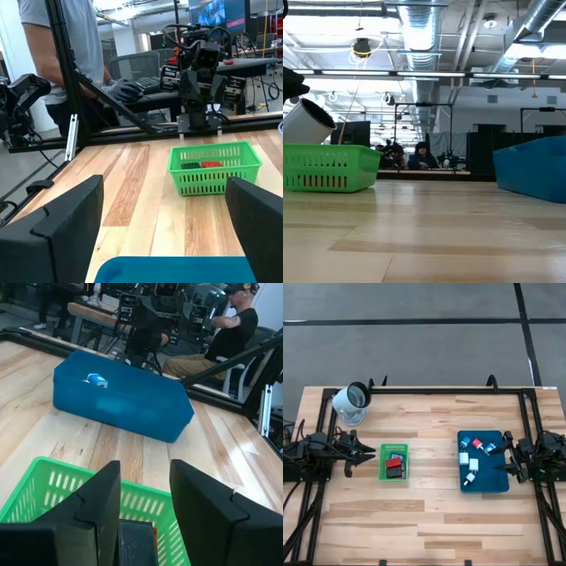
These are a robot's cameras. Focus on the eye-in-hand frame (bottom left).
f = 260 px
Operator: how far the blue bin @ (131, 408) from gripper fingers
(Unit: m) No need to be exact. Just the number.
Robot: 0.35
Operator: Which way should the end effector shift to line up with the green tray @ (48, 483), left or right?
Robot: left
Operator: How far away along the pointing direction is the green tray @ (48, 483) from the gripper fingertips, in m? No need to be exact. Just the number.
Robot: 0.13
